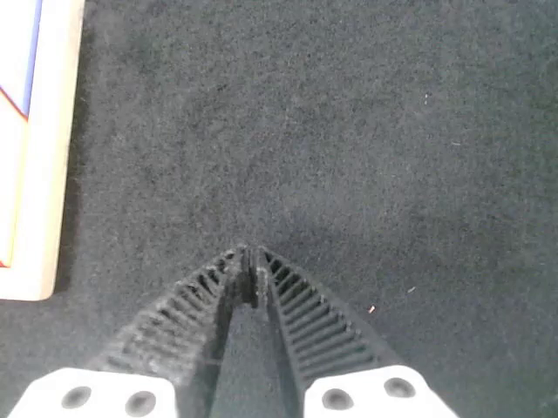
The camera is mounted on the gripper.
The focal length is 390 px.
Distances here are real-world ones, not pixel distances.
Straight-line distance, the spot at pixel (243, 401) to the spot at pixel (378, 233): 3 in.
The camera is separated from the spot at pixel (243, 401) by 5 in.
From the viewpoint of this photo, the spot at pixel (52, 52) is 6 in away.
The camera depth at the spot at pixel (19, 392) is 5 in.
